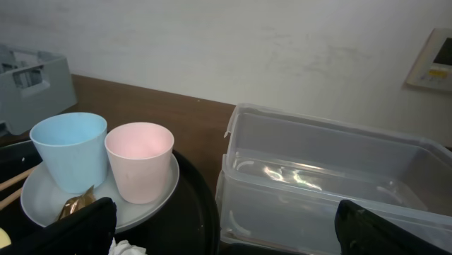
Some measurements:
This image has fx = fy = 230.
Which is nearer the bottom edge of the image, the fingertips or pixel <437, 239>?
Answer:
pixel <437, 239>
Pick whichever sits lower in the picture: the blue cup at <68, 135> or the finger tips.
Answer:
the finger tips
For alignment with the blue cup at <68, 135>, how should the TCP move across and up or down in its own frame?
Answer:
left 201 millimetres / down 60 millimetres
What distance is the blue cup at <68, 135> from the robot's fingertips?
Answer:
281 millimetres
